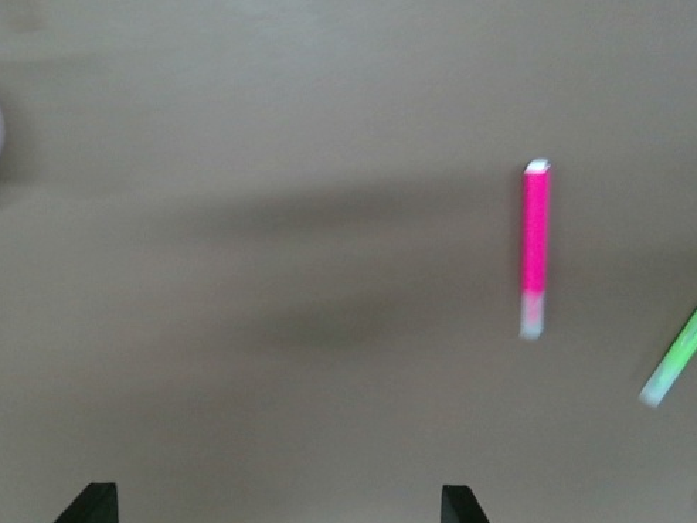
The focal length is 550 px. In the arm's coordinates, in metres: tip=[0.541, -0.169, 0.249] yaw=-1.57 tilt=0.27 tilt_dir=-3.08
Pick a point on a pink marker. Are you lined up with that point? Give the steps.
Pink marker: pixel (536, 177)
Where the gripper would land: (295, 254)
Error right in the image: about 0.168 m
Error up in the image: about 0.053 m
Image right, in the arm's axes = (cos(yaw), sin(yaw)) = (cos(-1.57), sin(-1.57)) = (0.001, -1.000)
Image up, in the arm's axes = (-sin(yaw), cos(yaw)) = (1.000, 0.001)
Move = error right * image right + error up * image up = 0.168 * (0.001, -1.000) + 0.053 * (1.000, 0.001) = (0.053, -0.168) m
Goal = tip + move = (0.541, -0.169) + (0.053, -0.168) = (0.594, -0.337) m
Distance to move = sqrt(0.053^2 + (-0.168)^2) = 0.176 m
Lined up (within 0.02 m)? 0.176 >= 0.02, so no
